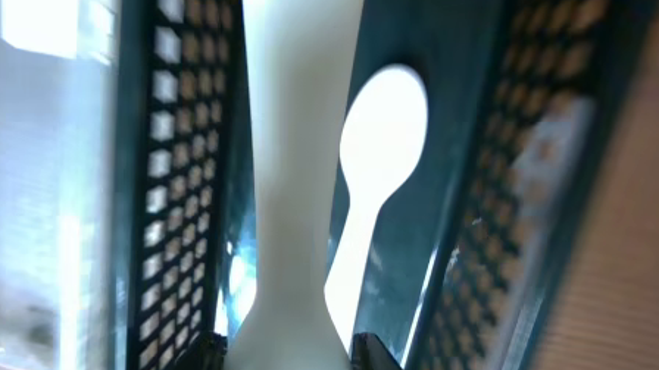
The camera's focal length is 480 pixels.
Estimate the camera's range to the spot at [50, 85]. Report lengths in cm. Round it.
22

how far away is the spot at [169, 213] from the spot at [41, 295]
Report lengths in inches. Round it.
6

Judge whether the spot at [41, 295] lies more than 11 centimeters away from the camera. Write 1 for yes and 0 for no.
1

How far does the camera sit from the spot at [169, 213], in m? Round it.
0.16

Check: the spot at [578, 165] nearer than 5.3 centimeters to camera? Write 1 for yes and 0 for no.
0

